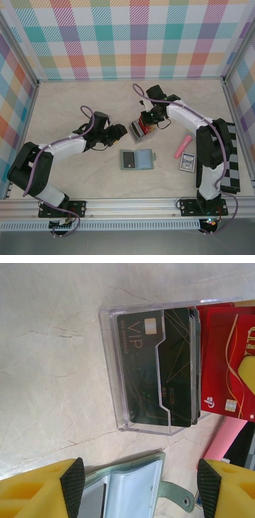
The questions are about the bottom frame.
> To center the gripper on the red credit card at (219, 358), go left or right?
Right
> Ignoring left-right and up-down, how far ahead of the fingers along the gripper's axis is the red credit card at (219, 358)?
4 in
